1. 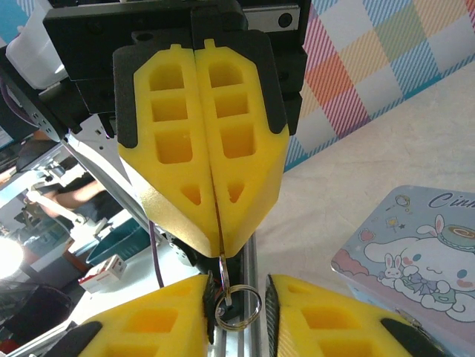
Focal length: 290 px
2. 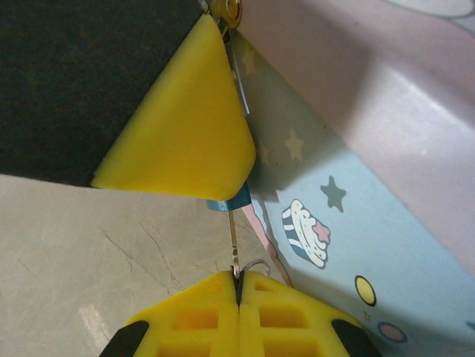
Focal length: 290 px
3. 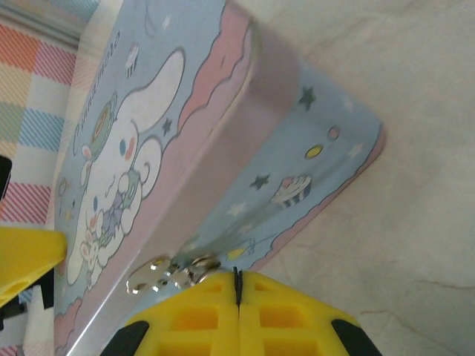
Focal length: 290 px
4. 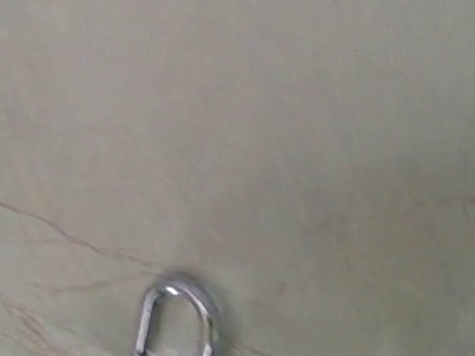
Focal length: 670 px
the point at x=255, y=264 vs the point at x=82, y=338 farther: The point at x=82, y=338.
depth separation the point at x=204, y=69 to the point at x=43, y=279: 2.7 centimeters.
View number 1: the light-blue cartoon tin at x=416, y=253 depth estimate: 24.8 centimeters.
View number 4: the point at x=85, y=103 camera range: 15.3 centimeters.
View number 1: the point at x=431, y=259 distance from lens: 23.6 centimeters.
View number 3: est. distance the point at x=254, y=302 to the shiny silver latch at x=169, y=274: 4.9 centimeters.
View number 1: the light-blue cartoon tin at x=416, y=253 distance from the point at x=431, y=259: 1.4 centimeters.
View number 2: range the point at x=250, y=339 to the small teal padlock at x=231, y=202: 3.3 centimeters.
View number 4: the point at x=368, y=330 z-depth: 13.3 centimeters.
